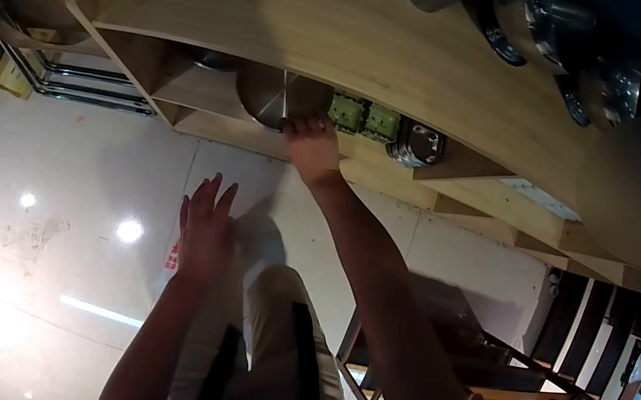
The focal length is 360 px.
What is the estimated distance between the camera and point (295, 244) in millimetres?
1146

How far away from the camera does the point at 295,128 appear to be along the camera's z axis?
0.569 m

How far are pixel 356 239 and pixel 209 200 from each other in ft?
0.664

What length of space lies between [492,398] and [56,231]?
1364 millimetres

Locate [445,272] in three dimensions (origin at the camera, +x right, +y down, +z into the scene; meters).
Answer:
(0.492, 0.266, 1.322)

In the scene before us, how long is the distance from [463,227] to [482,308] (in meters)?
0.376

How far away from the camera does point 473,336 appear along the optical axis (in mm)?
1361

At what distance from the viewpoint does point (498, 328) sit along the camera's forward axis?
1455 mm

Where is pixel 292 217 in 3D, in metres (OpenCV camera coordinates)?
(-0.089, 0.057, 1.169)

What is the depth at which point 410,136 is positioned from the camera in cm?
68.7

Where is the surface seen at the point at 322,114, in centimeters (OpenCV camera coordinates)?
(0.6, -14.6, 61.2)

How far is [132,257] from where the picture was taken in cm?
108.9

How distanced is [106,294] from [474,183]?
119.9cm

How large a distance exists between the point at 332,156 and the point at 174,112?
60.0 cm

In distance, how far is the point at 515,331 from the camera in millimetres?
1534

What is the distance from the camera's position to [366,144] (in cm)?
74.7

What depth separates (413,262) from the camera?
50.41 inches
